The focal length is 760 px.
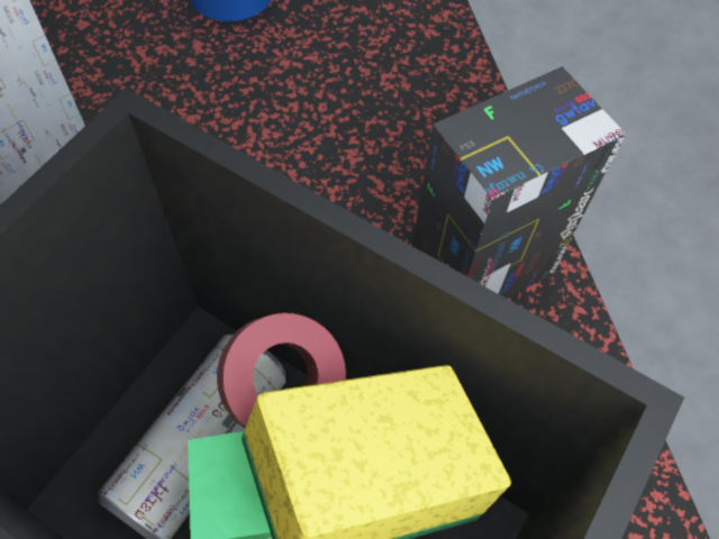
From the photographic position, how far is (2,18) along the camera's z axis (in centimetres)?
48.1

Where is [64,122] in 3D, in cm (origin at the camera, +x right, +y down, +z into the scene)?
(-22.5, -11.2, 57.7)

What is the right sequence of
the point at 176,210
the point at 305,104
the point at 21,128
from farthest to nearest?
the point at 305,104 > the point at 21,128 > the point at 176,210

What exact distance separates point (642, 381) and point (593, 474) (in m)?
0.05

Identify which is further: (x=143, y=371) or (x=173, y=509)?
(x=143, y=371)

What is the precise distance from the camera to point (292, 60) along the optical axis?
2.274 ft

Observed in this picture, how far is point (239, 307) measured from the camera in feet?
1.67

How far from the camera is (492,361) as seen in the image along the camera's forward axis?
35.7 centimetres

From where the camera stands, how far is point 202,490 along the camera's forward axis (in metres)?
0.38

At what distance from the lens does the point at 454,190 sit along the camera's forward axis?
45.4 cm

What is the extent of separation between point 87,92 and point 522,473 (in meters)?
0.49

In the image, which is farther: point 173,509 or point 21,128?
point 21,128

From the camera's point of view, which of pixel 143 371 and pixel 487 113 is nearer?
pixel 487 113

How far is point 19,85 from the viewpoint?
1.723 feet

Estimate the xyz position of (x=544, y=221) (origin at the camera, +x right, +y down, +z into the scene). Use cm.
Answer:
(11.9, -3.1, 48.7)

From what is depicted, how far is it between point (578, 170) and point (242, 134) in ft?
1.02

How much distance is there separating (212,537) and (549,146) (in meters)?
0.28

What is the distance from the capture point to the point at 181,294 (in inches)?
20.89

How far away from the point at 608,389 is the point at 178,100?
1.580 feet

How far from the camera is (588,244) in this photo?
1312mm

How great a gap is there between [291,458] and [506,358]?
4.35 inches

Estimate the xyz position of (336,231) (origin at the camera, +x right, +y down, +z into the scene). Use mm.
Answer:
(-11, -17, 347)

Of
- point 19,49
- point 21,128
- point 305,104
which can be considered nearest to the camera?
point 19,49
